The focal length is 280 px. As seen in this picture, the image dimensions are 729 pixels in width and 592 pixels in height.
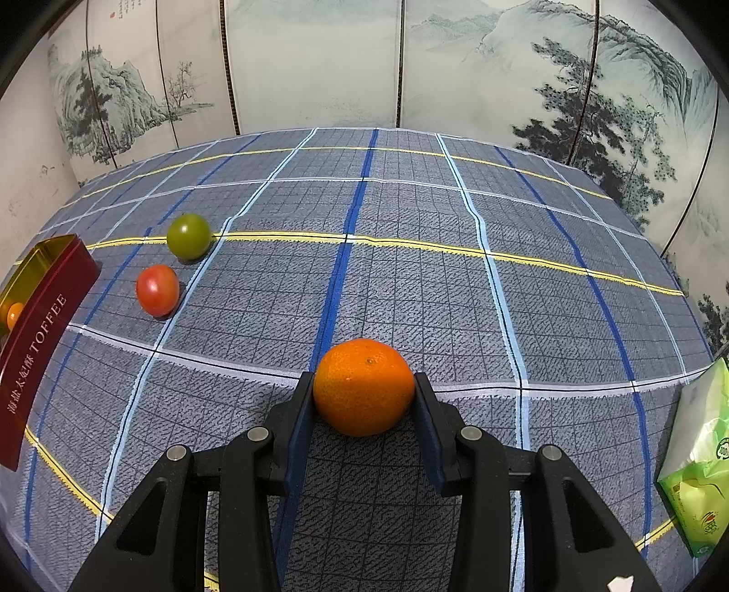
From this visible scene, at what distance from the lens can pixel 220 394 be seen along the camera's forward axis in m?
0.12

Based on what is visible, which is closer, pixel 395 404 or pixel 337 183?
pixel 395 404

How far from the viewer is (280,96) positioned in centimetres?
60.6

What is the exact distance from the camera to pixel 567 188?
0.30m

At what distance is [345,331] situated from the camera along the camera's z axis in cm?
14.8

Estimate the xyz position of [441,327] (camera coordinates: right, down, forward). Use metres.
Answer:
(0.043, 0.010, 0.149)

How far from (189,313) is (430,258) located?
0.16 metres

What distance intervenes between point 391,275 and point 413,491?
0.12m

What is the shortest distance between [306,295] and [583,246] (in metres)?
0.26

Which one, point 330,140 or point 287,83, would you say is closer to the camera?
point 330,140

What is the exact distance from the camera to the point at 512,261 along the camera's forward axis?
0.19 m

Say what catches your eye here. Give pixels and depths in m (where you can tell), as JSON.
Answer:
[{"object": "tin", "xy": [43, 314]}, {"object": "green packet", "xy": [697, 460]}, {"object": "painted folding screen", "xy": [319, 59]}, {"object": "green tomato", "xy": [188, 236], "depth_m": 0.169}, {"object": "blue-grey checked tablecloth", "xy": [410, 282], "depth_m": 0.171}, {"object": "red tomato", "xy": [157, 289], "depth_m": 0.138}]

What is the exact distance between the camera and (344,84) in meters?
0.58

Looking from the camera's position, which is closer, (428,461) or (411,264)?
(428,461)

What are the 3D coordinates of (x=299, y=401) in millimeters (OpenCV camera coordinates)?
(-22, 32, 93)

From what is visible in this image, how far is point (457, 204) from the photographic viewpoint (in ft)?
0.78

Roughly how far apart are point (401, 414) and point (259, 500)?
64 millimetres

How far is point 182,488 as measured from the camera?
49 mm
